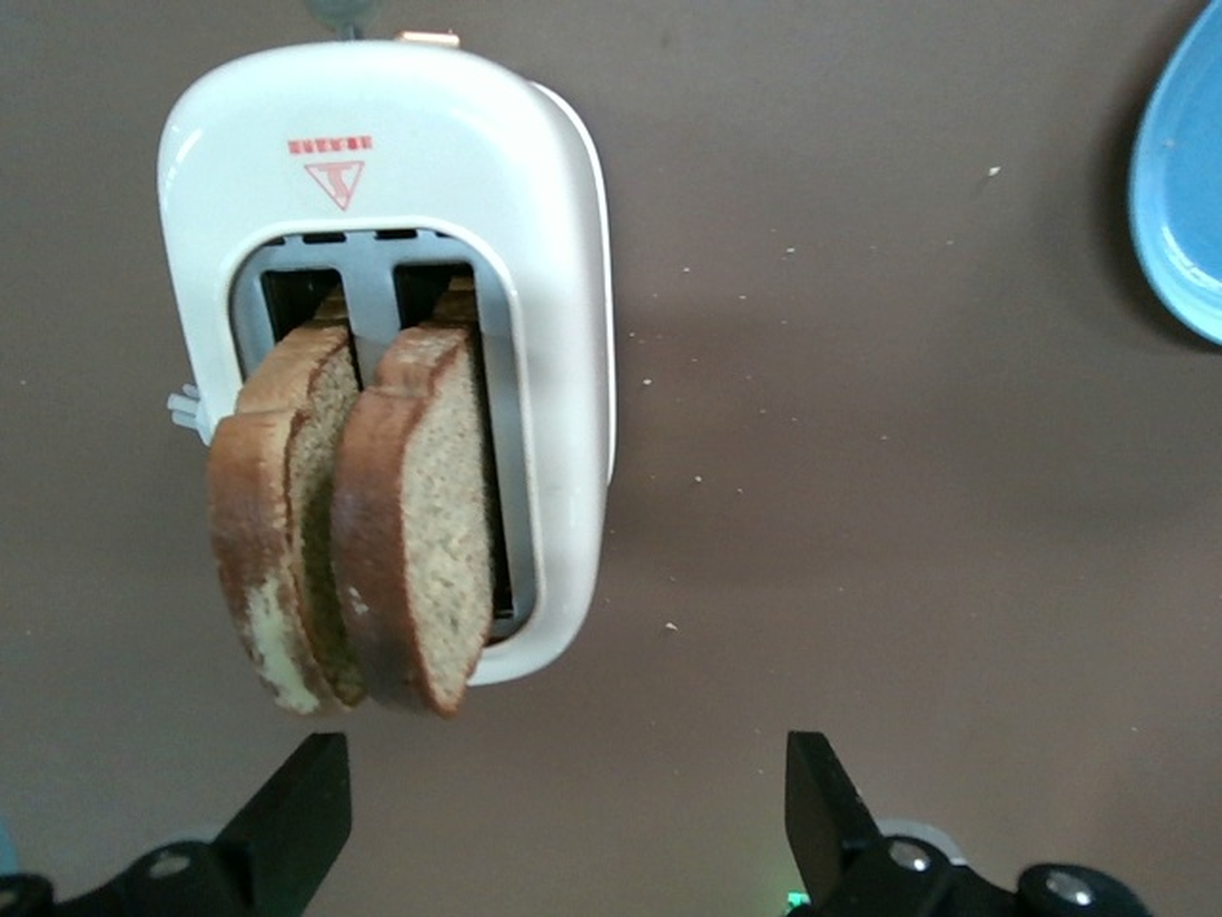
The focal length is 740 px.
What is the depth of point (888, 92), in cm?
34.7
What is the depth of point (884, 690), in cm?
47.9
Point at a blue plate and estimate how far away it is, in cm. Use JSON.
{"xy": [1177, 157], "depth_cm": 34.8}
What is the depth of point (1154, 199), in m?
0.35
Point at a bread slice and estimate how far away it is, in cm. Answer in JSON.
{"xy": [273, 449], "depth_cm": 18.3}
